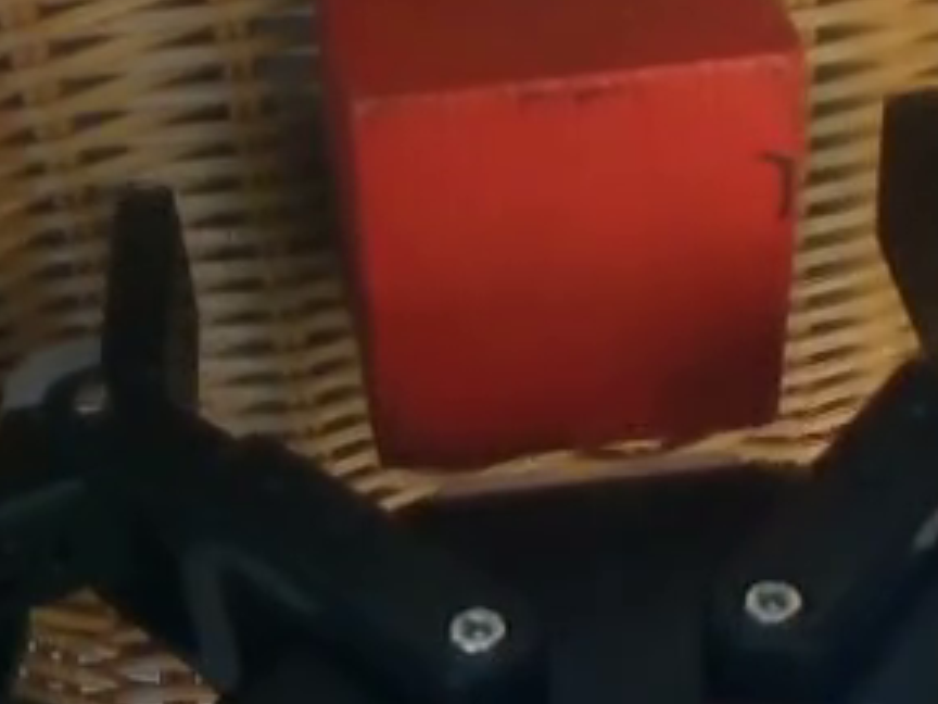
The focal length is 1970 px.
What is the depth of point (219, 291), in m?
0.283
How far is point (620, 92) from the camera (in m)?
0.205
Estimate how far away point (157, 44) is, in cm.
25.7
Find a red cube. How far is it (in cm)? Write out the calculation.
Pixel: (561, 73)
Endpoints: (344, 202), (806, 143)
Size in pixels = sqrt((806 - 344)^2 + (202 - 143)^2) = 466 px
True size ≈ 4.9 cm
Depth = focal length * true size / size in pixels = 1970 * 4.9 / 466 = 20.7 cm
